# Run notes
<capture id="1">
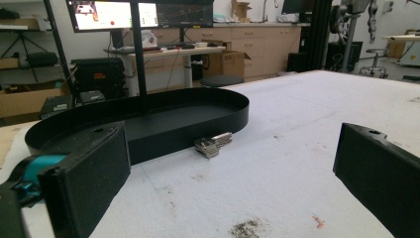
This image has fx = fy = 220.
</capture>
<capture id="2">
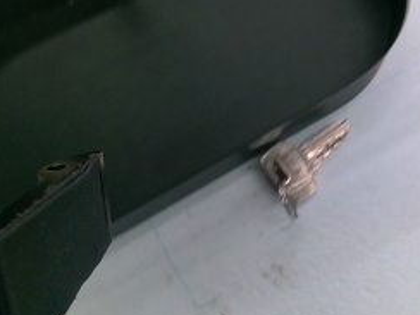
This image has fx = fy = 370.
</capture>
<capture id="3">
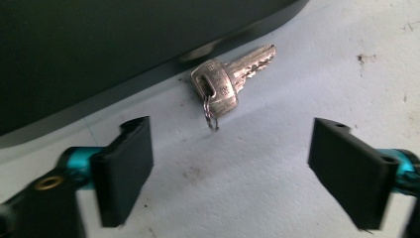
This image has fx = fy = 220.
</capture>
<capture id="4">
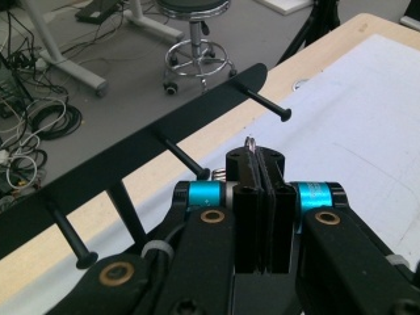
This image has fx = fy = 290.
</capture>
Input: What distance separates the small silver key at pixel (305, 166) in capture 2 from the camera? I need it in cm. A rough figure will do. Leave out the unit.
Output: 19
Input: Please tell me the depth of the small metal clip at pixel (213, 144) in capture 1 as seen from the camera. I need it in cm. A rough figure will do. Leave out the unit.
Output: 25
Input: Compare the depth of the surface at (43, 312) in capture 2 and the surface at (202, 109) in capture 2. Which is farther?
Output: surface at (202, 109) in capture 2
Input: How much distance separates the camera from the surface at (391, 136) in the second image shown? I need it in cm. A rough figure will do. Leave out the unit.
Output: 20
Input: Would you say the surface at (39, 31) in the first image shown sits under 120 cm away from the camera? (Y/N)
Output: N
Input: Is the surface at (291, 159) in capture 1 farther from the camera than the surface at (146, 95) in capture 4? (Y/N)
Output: N
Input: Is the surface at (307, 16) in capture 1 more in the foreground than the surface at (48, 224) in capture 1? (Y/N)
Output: N
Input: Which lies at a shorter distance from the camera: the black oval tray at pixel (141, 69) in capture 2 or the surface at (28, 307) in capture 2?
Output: surface at (28, 307) in capture 2
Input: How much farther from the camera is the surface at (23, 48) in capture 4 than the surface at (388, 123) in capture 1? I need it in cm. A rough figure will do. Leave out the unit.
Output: 135
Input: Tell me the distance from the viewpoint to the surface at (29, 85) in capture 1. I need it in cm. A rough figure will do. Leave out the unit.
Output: 221
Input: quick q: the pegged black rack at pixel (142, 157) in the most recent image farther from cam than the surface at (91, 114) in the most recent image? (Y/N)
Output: N
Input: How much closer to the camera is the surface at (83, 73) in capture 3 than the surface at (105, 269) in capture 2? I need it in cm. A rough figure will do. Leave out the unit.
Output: 7
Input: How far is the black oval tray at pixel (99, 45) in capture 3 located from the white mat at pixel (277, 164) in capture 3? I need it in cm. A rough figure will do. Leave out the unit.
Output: 13
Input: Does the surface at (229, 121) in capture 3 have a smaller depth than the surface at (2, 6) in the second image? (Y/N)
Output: Y
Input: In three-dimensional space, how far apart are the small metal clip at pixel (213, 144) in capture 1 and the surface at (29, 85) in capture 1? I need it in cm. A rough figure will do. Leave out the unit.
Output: 274
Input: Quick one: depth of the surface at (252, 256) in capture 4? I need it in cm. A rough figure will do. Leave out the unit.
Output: 8
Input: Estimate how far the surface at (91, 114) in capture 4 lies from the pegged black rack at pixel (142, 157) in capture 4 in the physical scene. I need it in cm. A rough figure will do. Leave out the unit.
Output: 137
